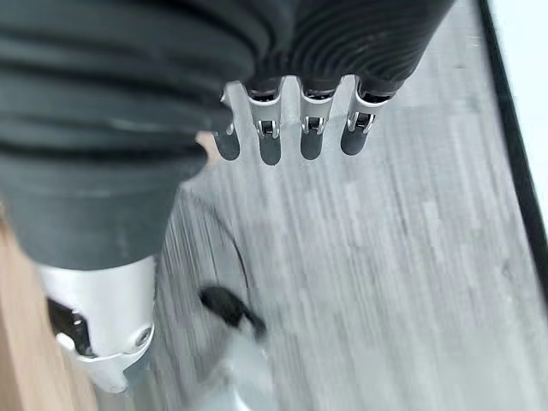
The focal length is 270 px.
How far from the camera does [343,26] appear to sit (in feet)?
0.20

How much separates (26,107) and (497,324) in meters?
0.97

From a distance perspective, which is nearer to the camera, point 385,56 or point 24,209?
point 24,209

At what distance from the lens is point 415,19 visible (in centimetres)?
6.3

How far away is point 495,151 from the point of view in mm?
754

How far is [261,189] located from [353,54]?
2.165ft

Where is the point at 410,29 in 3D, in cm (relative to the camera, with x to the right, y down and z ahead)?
(3.6, -4.5, 6.5)

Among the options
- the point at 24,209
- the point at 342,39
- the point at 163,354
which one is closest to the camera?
the point at 24,209

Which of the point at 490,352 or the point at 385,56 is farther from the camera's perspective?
the point at 490,352

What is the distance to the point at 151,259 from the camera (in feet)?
0.21

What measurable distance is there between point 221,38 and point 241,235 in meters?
0.67

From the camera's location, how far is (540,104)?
66.4cm

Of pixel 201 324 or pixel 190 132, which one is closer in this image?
pixel 190 132

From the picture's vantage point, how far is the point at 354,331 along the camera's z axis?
0.69m

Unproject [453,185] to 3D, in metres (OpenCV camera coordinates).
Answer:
(0.522, -0.088, 0.741)

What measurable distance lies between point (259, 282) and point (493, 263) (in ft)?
2.04

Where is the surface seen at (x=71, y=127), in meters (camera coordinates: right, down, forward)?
(-0.030, -0.014, 0.043)

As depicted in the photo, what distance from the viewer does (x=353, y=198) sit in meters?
0.73

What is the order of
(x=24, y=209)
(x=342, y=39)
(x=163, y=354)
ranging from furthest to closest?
(x=163, y=354) > (x=342, y=39) > (x=24, y=209)

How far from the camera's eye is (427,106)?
764 mm

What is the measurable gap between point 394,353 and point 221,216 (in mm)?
563

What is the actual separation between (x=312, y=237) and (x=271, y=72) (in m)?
0.66

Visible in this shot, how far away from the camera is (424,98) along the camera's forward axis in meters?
0.77
